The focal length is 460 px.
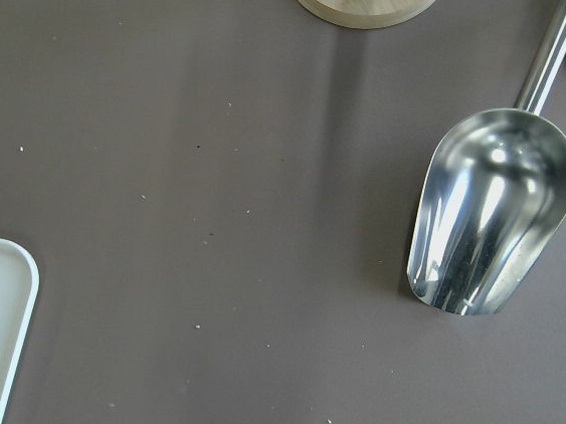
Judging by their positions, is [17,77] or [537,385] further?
[17,77]

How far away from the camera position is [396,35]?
0.389 meters

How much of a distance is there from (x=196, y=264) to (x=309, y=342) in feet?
0.341

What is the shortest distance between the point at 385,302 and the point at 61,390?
0.252m

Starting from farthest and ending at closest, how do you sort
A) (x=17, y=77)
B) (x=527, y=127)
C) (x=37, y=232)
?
(x=17, y=77)
(x=37, y=232)
(x=527, y=127)

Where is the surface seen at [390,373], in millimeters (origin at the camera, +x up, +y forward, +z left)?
(-117, 337, -78)

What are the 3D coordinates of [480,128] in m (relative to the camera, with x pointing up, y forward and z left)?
(0.059, 0.330, -0.138)

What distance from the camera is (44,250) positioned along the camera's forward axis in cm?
36.7

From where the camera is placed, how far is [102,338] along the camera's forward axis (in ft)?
1.152

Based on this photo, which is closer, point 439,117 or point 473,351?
point 473,351

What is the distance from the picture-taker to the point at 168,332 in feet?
1.148

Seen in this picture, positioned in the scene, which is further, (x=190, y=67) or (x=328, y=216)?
(x=190, y=67)

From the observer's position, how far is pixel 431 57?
38.4cm

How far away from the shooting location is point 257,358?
34.3 cm

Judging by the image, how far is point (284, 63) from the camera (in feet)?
1.276

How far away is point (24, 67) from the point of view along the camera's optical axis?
0.400 metres

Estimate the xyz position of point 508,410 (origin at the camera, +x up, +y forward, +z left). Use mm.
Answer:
(-140, 329, -159)

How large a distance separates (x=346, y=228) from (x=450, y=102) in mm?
132

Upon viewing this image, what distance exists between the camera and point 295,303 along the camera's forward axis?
350 millimetres

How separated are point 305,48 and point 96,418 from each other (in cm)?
33.4

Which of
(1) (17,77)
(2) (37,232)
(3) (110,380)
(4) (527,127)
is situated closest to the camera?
(4) (527,127)

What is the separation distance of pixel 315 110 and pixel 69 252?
0.746 feet

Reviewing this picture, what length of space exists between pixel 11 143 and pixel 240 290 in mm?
231
